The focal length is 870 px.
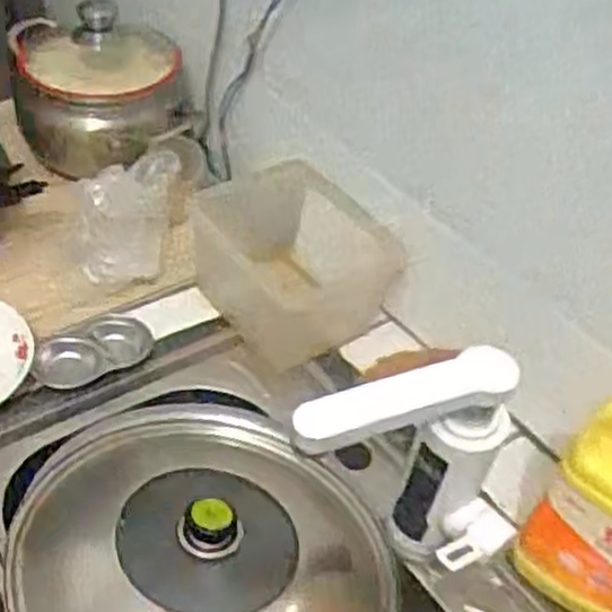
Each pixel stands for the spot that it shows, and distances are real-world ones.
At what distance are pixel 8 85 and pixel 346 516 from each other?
702mm

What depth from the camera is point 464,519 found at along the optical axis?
2.465 feet

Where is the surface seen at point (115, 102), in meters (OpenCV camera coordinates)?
(-0.228, -0.237, 1.065)

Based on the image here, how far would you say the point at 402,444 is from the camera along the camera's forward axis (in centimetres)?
86.3

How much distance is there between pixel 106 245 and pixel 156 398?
0.702ft

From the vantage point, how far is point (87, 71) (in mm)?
1120

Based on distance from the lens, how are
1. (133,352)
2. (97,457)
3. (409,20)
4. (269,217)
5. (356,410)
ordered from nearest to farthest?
(356,410)
(97,457)
(133,352)
(269,217)
(409,20)

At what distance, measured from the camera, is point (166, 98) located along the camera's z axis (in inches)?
41.68

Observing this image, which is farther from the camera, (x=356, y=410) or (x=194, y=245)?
(x=194, y=245)

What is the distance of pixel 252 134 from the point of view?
1416mm

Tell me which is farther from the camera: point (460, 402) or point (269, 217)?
point (269, 217)

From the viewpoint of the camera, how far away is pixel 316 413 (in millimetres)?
625

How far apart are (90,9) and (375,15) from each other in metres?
0.369

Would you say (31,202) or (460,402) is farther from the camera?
(31,202)

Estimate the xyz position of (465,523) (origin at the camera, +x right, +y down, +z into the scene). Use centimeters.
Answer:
(13.5, 18.6, 75.0)

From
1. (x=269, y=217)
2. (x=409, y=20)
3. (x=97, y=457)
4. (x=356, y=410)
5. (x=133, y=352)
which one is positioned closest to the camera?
(x=356, y=410)

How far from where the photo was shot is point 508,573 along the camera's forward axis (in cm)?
80.6

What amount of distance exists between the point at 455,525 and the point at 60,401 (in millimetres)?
402

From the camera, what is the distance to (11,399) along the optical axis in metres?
0.848

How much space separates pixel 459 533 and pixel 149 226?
50.6 centimetres

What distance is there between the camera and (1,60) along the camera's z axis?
3.615ft

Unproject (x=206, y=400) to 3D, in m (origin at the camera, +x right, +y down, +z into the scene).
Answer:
(-0.107, 0.100, 0.922)

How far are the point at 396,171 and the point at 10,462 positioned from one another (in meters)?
0.854
